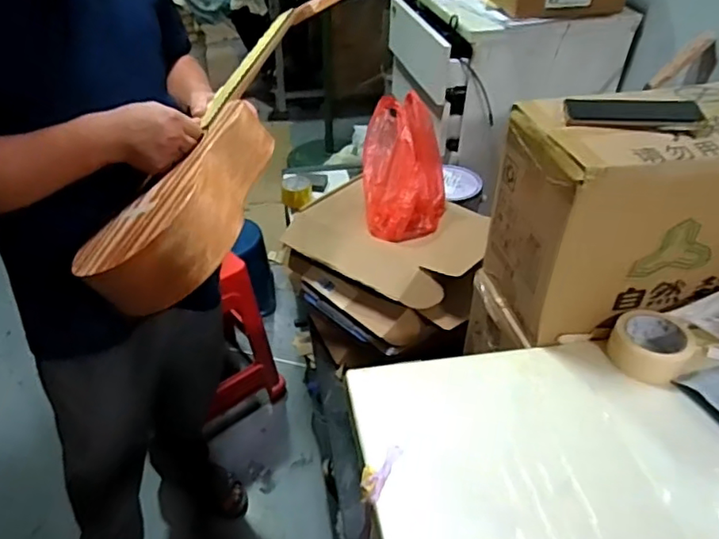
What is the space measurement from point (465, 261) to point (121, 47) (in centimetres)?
66.7

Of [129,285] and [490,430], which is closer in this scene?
[129,285]

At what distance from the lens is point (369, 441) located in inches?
28.53

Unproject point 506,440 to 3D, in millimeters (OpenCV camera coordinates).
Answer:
(186, 216, 736)

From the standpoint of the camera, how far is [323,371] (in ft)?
4.02

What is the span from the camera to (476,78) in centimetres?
134.1

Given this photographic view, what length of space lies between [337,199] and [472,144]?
375 mm

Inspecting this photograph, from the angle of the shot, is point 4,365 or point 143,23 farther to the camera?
point 4,365

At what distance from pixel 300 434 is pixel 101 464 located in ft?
2.11

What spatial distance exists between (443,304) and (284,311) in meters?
0.94

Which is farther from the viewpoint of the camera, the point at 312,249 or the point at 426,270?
the point at 312,249

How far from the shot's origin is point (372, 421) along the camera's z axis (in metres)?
0.75

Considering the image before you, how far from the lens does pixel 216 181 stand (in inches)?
26.66

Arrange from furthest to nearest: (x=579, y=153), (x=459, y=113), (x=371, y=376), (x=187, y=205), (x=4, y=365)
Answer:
(x=4, y=365) → (x=459, y=113) → (x=371, y=376) → (x=579, y=153) → (x=187, y=205)

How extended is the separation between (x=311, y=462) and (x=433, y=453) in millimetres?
872

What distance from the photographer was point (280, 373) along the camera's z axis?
169.5 cm

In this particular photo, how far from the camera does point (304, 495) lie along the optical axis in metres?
1.44

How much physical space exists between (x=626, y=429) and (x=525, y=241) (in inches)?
11.26

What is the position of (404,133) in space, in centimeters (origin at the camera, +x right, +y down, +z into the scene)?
(8.9, -26.9, 119.3)

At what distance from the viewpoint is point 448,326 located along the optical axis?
43.99 inches

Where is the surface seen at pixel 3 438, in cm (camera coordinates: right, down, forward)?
(-99.0, 47.1, 154.0)

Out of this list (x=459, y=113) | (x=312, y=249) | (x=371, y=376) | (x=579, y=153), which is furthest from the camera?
(x=459, y=113)

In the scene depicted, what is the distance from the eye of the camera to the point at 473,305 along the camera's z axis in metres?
1.07
